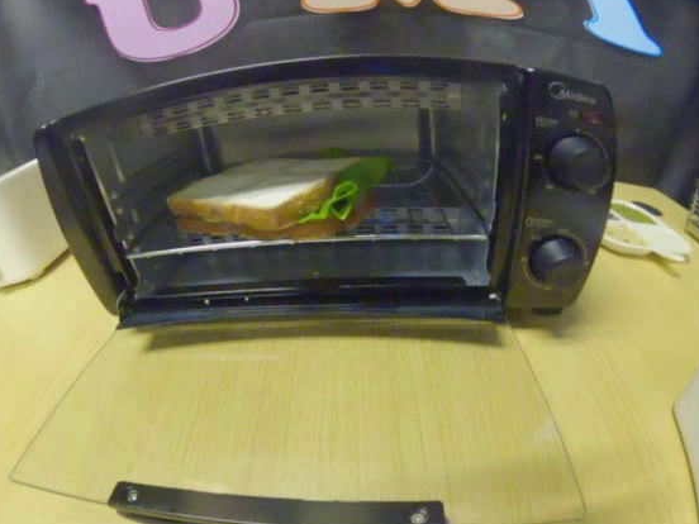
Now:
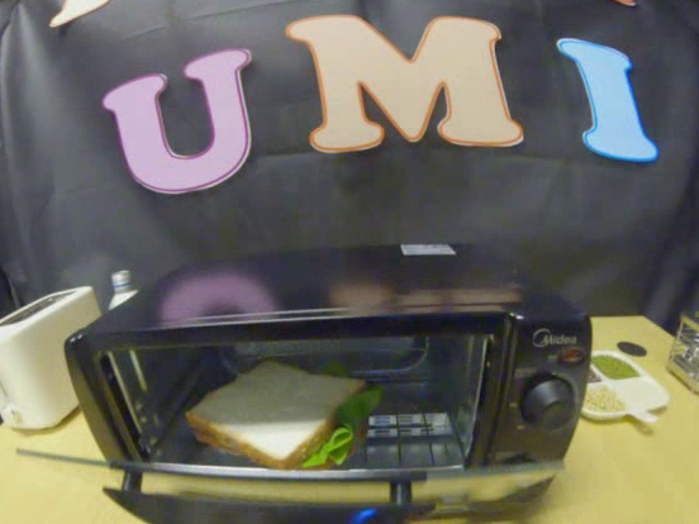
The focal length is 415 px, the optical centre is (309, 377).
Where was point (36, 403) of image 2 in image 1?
[16, 254]
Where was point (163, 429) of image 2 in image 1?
[143, 227]
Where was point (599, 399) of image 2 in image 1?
[620, 233]
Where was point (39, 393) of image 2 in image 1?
[20, 243]
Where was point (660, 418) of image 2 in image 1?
[685, 265]
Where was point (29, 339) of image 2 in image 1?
[10, 189]
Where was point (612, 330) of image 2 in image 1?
[626, 192]
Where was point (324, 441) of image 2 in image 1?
[325, 196]
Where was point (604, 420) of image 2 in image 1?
[628, 254]
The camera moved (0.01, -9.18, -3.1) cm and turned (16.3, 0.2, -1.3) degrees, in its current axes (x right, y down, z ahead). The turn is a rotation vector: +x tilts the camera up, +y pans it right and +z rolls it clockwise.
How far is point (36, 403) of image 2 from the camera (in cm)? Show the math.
Same point in image 1: (16, 254)
Lens distortion: too large to triangulate
Estimated depth ≈ 47.0 cm
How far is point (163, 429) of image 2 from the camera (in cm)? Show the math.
Same point in image 1: (143, 227)
Lens distortion: too large to triangulate
Estimated depth ≈ 33.5 cm
